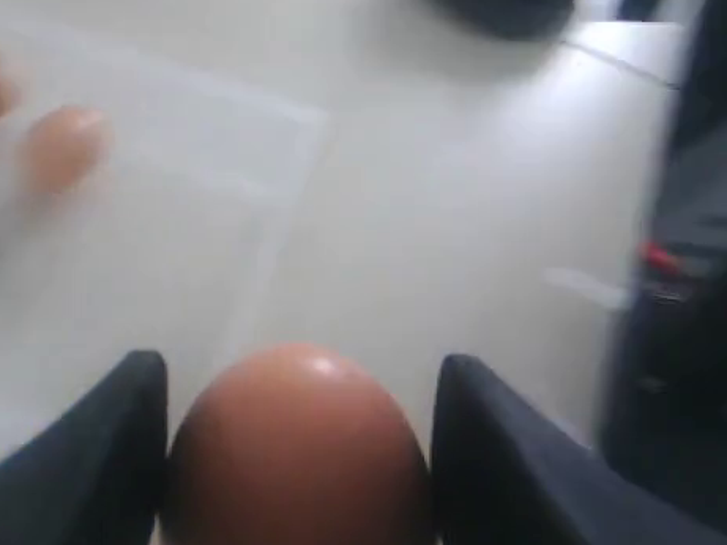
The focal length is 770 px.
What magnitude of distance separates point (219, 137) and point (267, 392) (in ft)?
1.46

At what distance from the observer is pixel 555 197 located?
0.57 m

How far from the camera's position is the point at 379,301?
46.7 centimetres

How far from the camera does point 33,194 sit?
1.539 feet

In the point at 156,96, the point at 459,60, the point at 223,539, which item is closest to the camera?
the point at 223,539

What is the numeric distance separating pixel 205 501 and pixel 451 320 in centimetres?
36.7

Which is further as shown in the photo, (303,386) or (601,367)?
(601,367)

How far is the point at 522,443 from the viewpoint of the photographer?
0.288 feet

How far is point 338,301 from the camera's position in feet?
1.52

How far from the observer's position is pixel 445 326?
1.524 ft

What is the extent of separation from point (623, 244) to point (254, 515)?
0.49m

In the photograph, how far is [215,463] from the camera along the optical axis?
0.369 feet

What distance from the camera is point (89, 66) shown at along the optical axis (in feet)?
1.83

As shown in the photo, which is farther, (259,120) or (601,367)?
(259,120)

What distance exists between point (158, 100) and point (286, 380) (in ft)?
1.55

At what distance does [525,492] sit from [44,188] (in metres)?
0.45

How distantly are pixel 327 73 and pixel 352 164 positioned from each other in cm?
11.1

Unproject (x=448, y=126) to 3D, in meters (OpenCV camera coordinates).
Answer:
(0.065, -0.112, 0.597)

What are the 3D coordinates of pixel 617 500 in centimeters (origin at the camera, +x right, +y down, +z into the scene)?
(2.4, 2.1, 7.7)

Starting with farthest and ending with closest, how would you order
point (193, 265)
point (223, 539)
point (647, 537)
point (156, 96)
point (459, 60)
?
point (459, 60) → point (156, 96) → point (193, 265) → point (223, 539) → point (647, 537)

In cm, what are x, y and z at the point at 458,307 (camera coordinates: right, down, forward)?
(5.7, 2.1, 47.7)

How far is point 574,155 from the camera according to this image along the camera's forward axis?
0.61 m

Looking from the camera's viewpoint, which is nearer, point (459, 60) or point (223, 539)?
point (223, 539)
